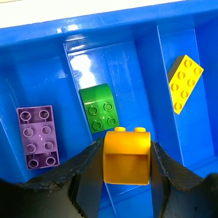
**Question:** what length is the purple brick at (38,136)
**Answer:** approximately 61 mm

**Question:** Give me the depth of the purple brick at (38,136).
**Answer:** approximately 192 mm

**Question:** I'm wondering how far the purple brick at (38,136) is from the yellow-orange lego at (127,156).
**Answer:** approximately 103 mm

